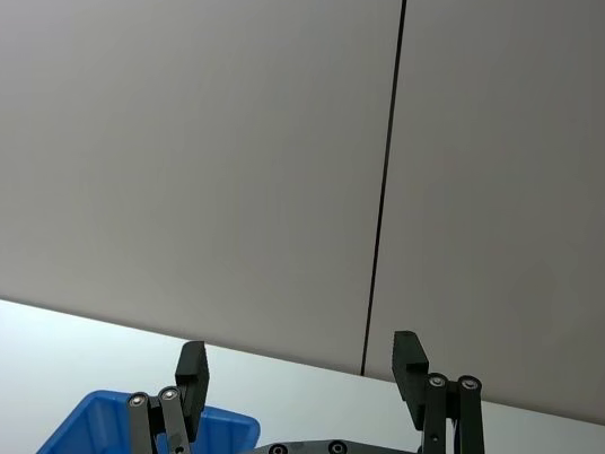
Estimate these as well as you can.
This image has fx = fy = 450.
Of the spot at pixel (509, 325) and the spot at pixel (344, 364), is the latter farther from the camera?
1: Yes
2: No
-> 1
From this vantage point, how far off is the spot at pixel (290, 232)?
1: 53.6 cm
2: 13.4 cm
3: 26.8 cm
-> 1
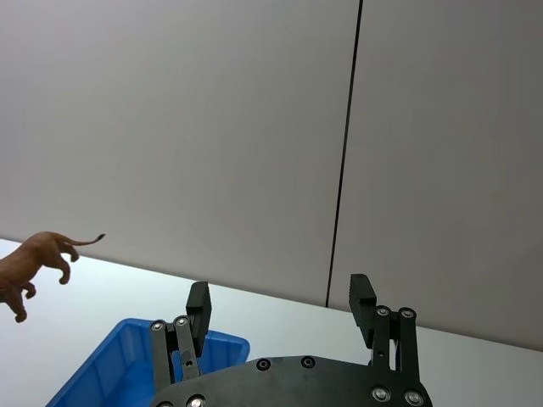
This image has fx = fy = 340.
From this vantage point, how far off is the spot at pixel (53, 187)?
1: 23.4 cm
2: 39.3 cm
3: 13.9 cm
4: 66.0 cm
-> 4
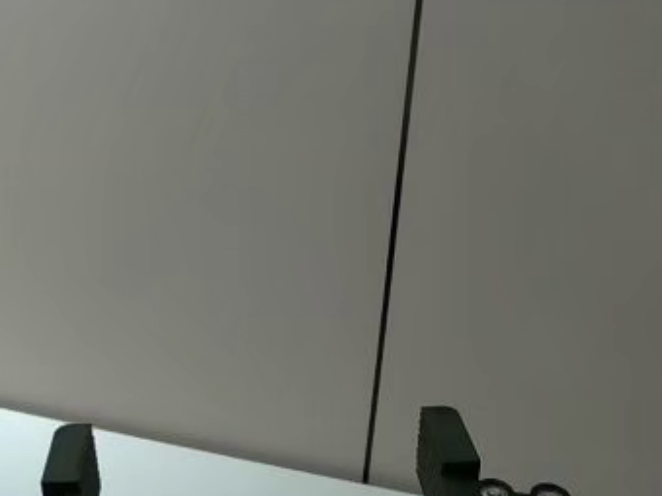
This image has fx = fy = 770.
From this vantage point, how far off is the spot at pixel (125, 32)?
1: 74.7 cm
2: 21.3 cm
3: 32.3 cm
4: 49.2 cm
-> 4
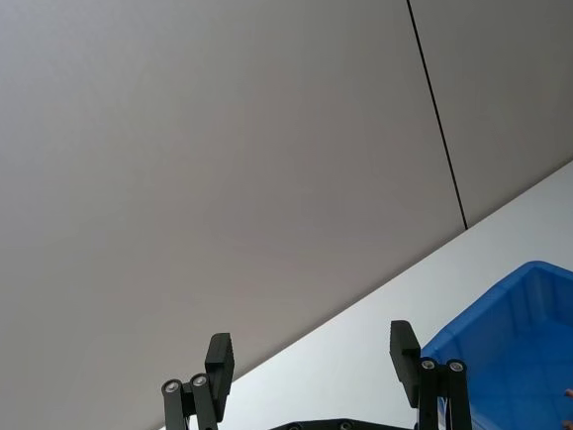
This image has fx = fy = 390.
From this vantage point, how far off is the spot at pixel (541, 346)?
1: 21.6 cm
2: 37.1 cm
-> 2
